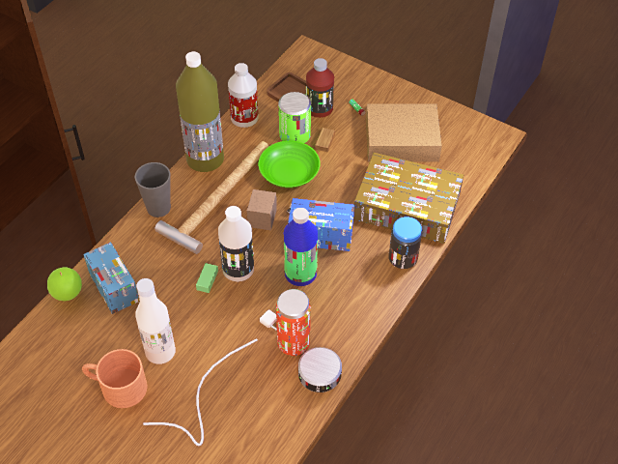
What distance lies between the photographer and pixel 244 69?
2148mm

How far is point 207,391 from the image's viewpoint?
1827 mm

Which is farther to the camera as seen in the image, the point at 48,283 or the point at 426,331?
the point at 426,331

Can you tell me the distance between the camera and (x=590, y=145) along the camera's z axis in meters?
3.375

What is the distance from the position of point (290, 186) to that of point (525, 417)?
1.110 m

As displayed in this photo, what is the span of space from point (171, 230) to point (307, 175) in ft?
1.123

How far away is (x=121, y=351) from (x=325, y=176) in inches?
25.45

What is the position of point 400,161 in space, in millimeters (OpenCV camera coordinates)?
(204, -156, 2106)

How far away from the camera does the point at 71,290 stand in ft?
6.283

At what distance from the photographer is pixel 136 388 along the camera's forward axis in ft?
5.817

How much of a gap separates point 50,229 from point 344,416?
3.845ft

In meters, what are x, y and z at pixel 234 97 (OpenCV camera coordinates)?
(-0.173, -0.312, 2.186)

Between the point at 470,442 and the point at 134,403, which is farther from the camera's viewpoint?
the point at 470,442

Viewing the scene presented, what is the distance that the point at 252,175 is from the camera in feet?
7.103

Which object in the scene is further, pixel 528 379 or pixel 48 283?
pixel 528 379

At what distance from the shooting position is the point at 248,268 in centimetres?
196.4

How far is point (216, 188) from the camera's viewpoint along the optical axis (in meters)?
2.142
